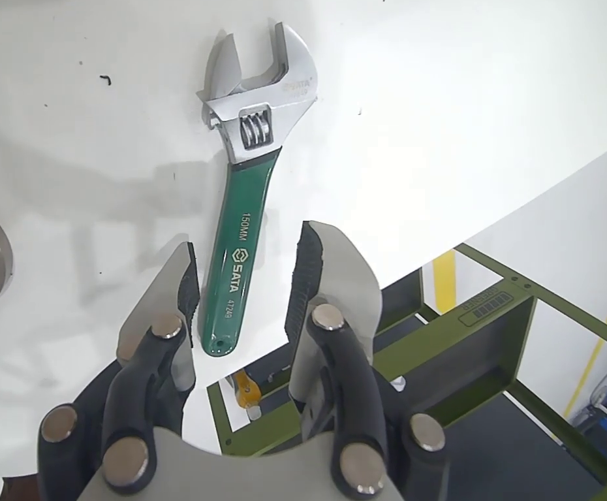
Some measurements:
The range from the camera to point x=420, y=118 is 6.4 inches.
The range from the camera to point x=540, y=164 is 8.7 inches.
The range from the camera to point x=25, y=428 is 5.8 inches.
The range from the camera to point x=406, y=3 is 5.3 inches.
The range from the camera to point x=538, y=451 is 34.8 inches.
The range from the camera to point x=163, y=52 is 4.1 inches.
